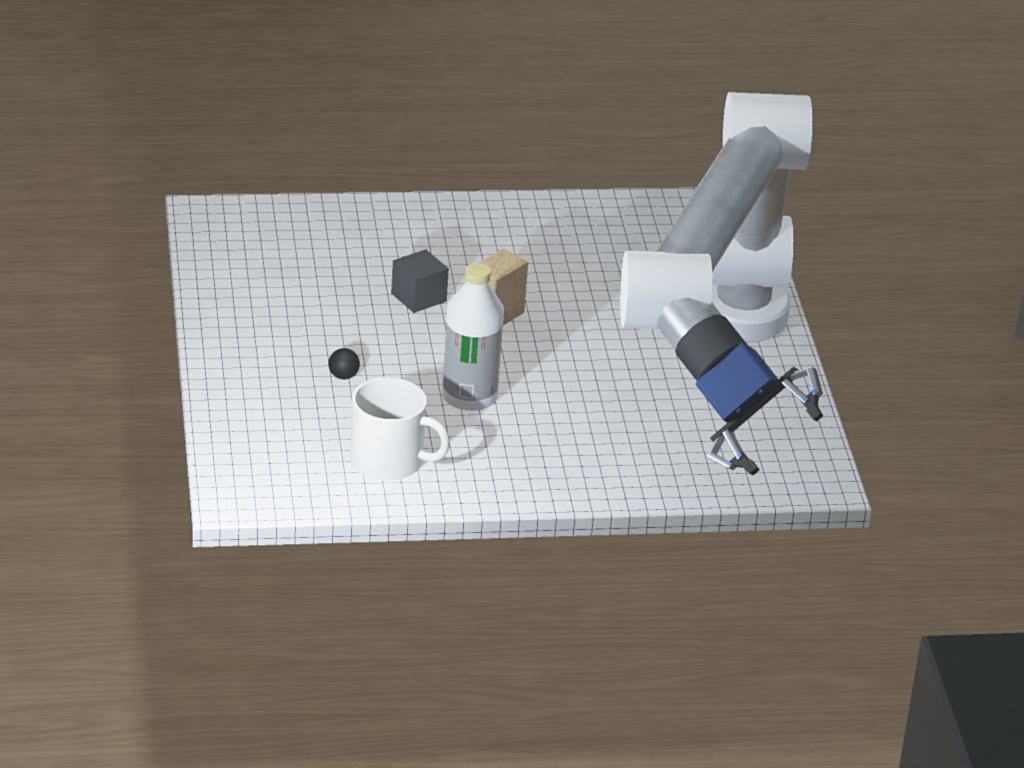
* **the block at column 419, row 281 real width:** 8 centimeters
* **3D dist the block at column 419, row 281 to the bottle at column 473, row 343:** 23 centimeters
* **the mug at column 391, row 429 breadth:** 11 centimeters
